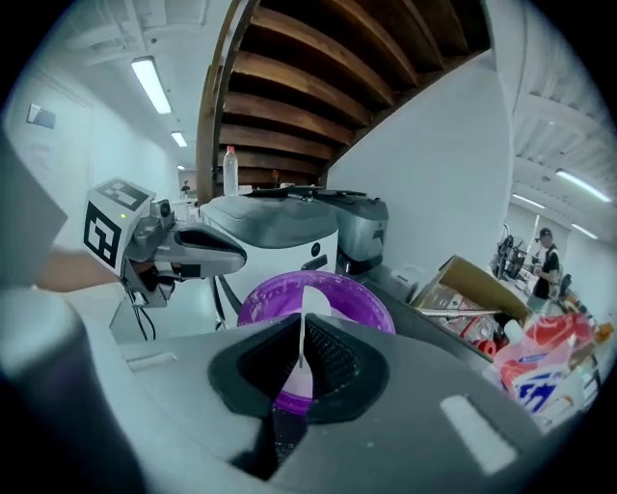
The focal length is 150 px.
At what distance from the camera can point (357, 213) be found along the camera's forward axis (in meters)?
0.860

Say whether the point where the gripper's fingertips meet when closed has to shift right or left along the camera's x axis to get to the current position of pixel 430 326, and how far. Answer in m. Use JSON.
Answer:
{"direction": "right", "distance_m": 0.330}

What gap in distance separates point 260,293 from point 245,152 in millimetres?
1444

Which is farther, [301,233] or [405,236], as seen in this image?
[405,236]

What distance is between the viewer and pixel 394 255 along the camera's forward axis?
1.185 m

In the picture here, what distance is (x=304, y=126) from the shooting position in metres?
0.963

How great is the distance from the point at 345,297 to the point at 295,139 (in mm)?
1423

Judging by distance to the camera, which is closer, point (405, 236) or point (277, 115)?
point (277, 115)

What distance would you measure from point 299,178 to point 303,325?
192.5 cm

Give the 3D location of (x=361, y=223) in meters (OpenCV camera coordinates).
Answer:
(0.339, -0.118, 0.871)

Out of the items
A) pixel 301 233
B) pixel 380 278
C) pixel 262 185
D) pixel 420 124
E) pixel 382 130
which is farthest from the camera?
pixel 262 185

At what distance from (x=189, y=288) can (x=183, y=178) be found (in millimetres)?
3647

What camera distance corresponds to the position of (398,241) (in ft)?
3.725

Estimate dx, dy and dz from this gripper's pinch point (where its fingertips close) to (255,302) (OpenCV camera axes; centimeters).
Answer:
(-5.5, 2.1, 5.9)

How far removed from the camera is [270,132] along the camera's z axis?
3.395 feet

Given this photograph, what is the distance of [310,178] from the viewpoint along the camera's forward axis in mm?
1847

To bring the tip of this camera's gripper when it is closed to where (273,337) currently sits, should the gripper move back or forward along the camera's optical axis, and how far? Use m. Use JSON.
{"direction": "back", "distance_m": 0.036}

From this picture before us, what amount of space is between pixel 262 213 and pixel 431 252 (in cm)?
123.1

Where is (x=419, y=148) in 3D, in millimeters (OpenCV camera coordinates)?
(852, -708, 815)

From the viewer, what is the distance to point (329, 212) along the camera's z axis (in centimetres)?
54.9

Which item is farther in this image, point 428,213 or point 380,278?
point 380,278

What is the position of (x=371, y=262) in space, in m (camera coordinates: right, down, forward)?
(0.487, 0.155, 1.030)

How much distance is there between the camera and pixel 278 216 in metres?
0.402

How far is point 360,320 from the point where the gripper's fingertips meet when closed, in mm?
126

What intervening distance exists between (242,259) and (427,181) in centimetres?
127.7

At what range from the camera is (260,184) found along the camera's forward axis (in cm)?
158.9

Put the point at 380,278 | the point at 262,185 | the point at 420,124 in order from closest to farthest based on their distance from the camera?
the point at 420,124
the point at 380,278
the point at 262,185
